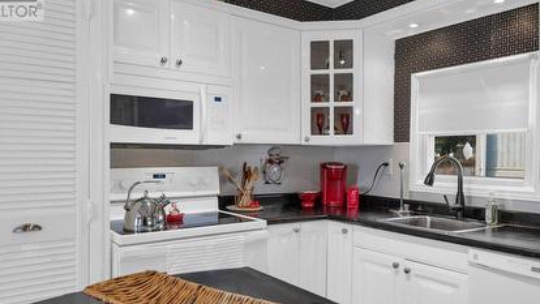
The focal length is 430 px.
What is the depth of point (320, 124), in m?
3.354
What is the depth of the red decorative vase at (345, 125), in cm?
332.4
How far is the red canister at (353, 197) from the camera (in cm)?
349.2
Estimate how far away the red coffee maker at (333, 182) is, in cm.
353.7
